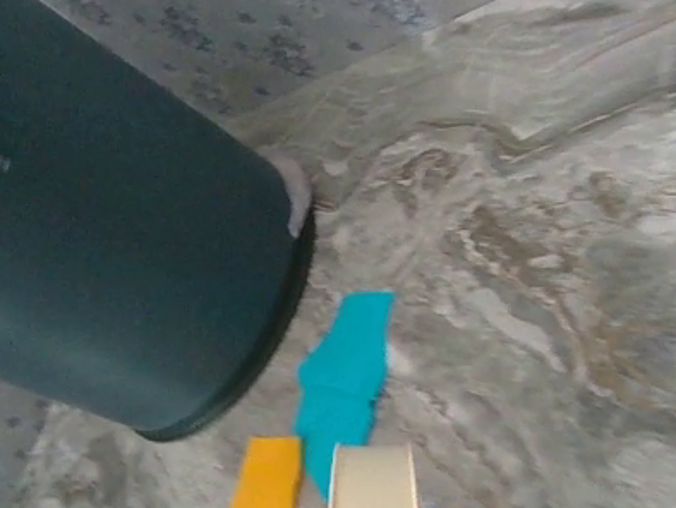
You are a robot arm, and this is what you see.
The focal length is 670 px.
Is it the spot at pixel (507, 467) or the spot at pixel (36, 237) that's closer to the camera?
spot at pixel (507, 467)
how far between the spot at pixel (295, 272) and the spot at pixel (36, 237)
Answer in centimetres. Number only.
16.1
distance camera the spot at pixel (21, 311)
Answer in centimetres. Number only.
37.0
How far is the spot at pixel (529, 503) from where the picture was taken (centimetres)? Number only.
26.9
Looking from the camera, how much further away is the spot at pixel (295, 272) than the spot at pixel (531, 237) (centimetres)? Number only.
11.5
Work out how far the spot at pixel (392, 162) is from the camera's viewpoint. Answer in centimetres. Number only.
44.8
